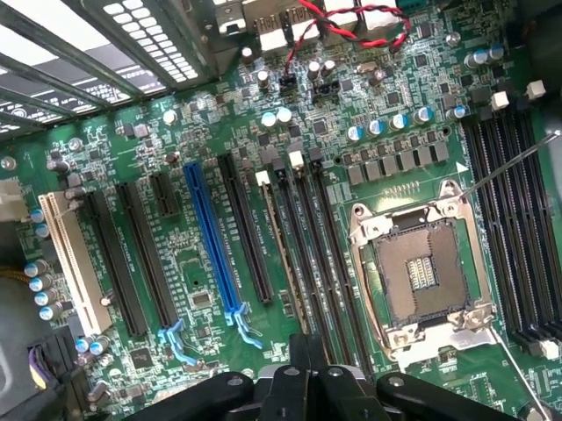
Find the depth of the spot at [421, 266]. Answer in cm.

21.2 cm.

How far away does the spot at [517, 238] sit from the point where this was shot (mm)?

207 mm.

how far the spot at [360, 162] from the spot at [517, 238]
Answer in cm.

10.6 cm.

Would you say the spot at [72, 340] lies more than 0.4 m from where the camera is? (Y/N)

N.

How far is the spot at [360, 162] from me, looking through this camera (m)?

0.207 m.

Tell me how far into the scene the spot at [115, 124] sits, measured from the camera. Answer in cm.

20.4 cm.

